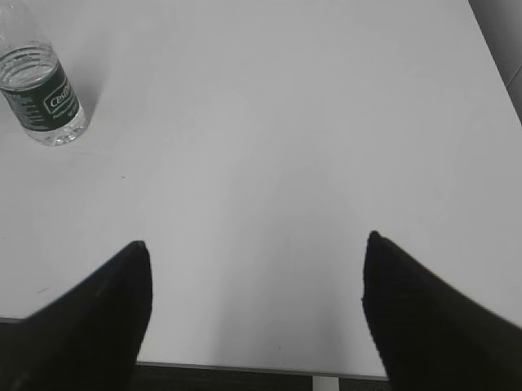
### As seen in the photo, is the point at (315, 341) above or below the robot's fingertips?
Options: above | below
below

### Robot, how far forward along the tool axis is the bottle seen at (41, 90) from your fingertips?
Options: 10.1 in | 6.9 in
10.1 in

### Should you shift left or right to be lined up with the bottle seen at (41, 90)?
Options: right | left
left

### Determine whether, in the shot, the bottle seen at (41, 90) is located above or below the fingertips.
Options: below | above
above

